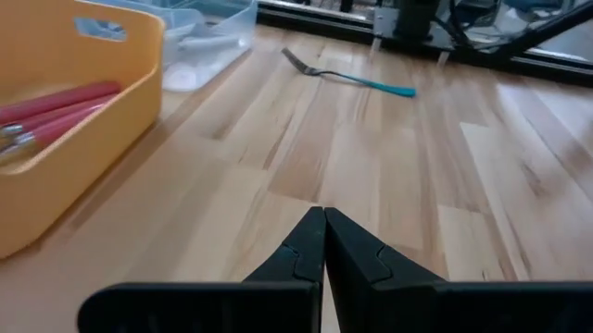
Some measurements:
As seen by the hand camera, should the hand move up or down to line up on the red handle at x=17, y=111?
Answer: Shift up.
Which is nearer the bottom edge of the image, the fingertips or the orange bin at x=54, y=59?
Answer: The fingertips are nearer the bottom of the image than the orange bin at x=54, y=59.
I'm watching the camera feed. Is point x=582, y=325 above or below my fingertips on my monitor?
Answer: In the image, point x=582, y=325 is below the fingertips.
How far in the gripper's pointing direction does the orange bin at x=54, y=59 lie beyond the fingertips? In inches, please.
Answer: About 7.3 inches along the axis.
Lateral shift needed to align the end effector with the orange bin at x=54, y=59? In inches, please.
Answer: About 9.0 inches left.
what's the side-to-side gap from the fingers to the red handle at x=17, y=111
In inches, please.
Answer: Looks like 8.3 inches left.
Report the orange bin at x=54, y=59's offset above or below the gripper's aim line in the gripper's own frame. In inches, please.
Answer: 2.2 inches up.
